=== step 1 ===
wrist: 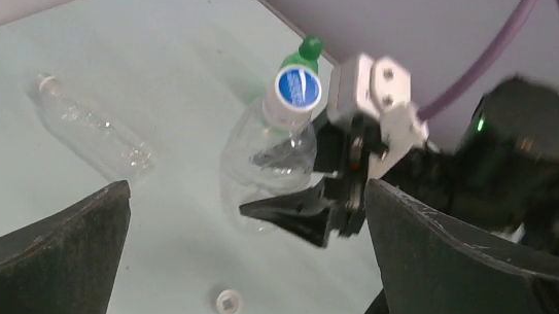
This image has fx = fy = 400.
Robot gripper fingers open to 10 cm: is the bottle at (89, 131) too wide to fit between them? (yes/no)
no
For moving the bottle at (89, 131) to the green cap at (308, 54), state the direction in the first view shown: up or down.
up
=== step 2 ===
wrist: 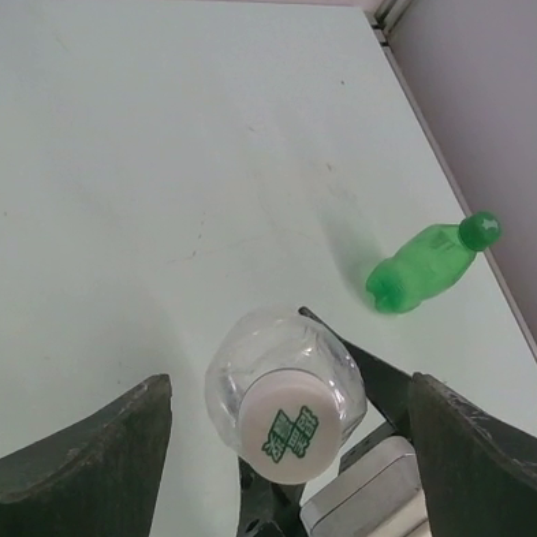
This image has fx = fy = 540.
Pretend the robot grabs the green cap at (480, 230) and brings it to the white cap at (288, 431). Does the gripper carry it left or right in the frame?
left
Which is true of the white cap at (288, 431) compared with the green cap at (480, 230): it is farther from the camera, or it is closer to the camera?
closer
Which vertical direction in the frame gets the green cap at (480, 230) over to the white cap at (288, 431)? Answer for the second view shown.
down
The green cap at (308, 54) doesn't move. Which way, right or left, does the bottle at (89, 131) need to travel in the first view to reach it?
right
